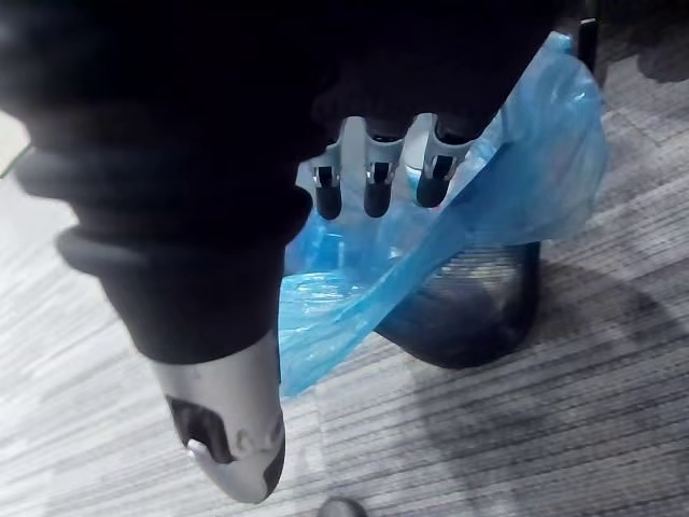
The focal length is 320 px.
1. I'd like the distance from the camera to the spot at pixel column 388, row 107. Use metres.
0.066 m
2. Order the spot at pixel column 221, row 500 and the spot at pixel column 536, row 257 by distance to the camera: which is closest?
The spot at pixel column 536, row 257
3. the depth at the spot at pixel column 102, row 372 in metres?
0.717 m
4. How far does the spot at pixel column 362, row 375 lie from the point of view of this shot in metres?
0.424 m
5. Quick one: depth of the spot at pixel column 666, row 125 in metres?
0.408 m
